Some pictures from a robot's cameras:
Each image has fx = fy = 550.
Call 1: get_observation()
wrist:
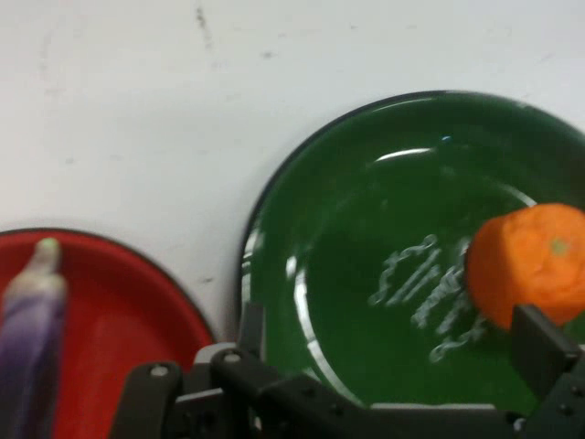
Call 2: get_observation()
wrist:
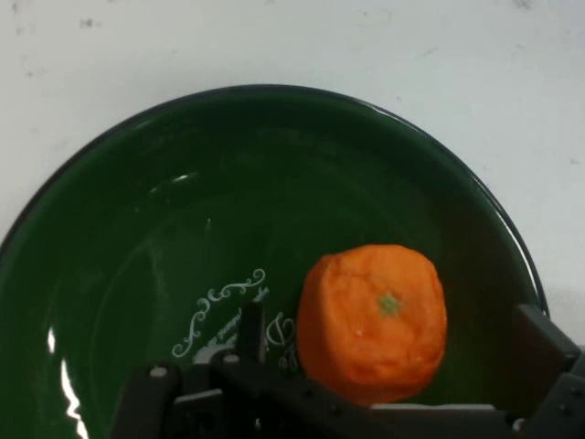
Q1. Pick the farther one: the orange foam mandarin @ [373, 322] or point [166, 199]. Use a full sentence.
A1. Looking at the orange foam mandarin @ [373, 322] and point [166, 199], the one further back is point [166, 199].

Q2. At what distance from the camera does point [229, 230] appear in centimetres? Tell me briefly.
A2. The distance from the camera to point [229, 230] is 25.3 cm.

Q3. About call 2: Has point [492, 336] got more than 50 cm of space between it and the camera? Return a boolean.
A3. False

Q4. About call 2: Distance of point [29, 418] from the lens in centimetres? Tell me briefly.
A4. The range from the camera to point [29, 418] is 21.1 cm.

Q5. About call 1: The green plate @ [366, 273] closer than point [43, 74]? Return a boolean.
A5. True

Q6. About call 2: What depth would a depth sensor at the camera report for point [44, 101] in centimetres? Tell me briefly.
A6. The camera's distance to point [44, 101] comes out to 28.1 cm.

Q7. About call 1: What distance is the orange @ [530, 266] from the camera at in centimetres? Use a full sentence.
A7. The estimated depth of the orange @ [530, 266] from the camera is 26.3 cm.

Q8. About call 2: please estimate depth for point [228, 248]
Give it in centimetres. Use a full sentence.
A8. Seen from the camera, point [228, 248] lies at a depth of 25.0 cm.

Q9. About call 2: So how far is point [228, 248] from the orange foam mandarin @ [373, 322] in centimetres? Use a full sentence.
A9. In the real scene, point [228, 248] and the orange foam mandarin @ [373, 322] are separated by 8.4 cm, point to point.

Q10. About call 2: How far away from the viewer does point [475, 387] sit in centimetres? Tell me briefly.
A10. The depth of point [475, 387] is 22.4 cm.

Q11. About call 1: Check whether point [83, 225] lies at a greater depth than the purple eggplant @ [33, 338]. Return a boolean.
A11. True

